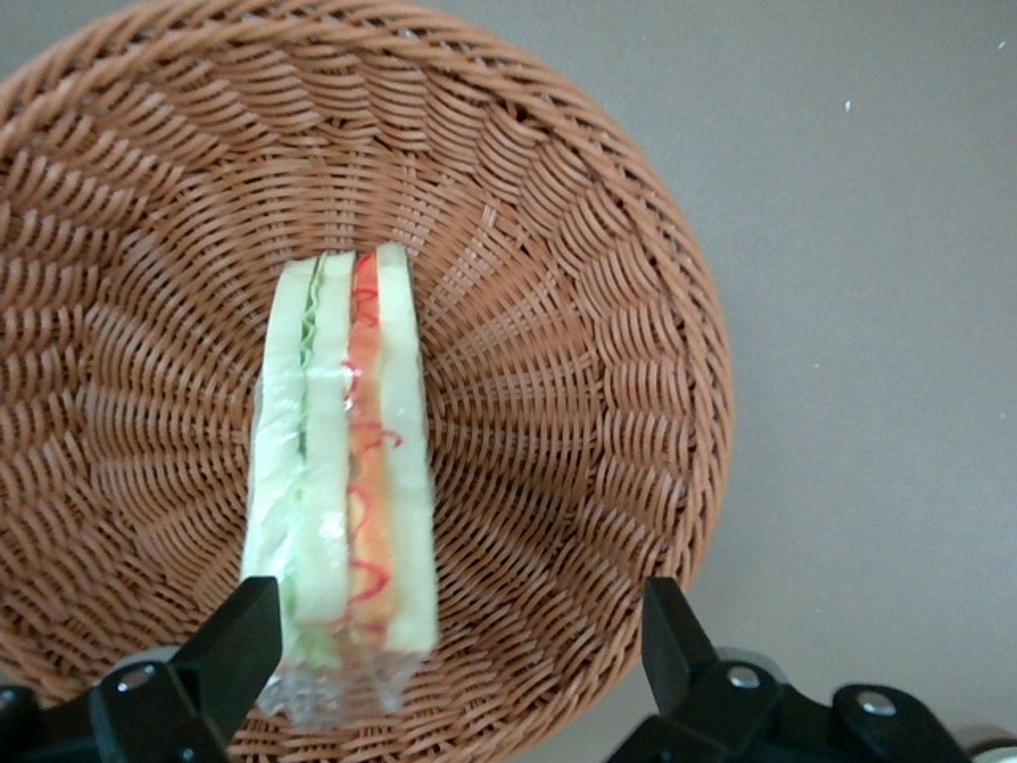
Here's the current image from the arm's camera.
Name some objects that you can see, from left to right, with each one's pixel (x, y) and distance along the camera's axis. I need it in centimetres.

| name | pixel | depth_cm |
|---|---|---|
| brown wicker basket | [161, 166] | 22.9 |
| wrapped sandwich | [340, 493] | 17.9 |

